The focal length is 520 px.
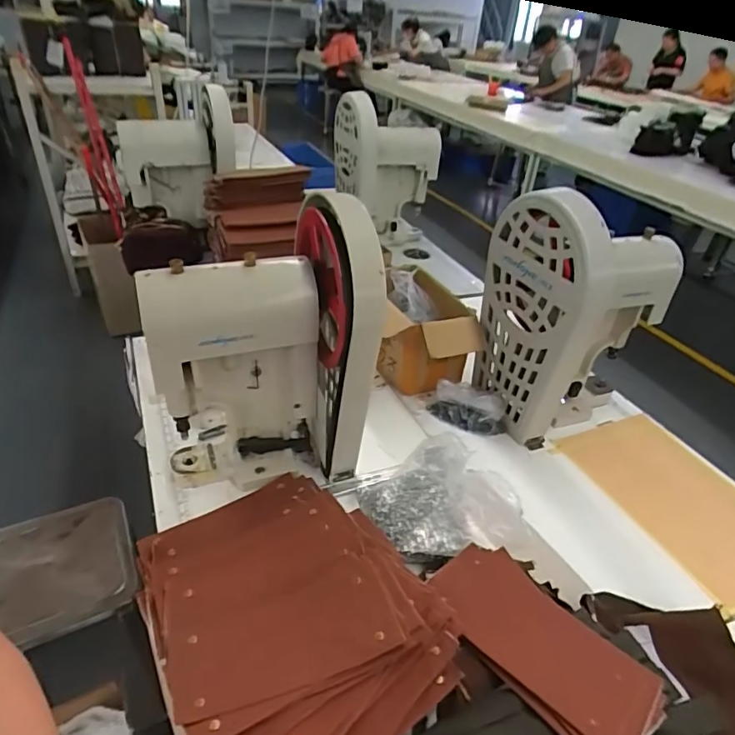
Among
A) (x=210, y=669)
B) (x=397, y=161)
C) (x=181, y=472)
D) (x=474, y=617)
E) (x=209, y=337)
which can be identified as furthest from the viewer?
(x=397, y=161)

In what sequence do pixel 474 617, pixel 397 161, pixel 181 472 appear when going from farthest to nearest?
pixel 397 161 > pixel 181 472 > pixel 474 617

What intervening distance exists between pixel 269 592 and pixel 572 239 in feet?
2.245

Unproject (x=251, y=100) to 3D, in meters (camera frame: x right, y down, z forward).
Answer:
(-0.577, -1.327, 2.600)

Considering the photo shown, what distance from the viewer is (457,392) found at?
105.9cm

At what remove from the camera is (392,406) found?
110.7 centimetres

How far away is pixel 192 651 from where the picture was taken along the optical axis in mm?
588

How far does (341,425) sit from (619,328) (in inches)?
23.01

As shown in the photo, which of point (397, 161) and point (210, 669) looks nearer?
point (210, 669)

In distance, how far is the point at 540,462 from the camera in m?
1.006

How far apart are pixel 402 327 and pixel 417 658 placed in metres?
0.582

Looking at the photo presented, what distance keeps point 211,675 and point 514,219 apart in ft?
2.648

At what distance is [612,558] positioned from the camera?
0.850m

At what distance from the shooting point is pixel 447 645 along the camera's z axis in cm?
62.4

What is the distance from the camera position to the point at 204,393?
32.03 inches

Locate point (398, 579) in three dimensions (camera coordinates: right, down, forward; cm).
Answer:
(3.9, 26.8, 66.1)

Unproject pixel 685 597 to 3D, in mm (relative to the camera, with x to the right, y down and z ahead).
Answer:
(473, 341, 778)

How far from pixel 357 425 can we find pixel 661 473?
571 millimetres

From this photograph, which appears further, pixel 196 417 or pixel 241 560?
pixel 196 417

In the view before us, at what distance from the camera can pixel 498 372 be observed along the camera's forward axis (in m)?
1.047

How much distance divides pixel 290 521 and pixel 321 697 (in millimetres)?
244

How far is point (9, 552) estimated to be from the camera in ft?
3.267

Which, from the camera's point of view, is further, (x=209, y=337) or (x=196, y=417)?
(x=196, y=417)
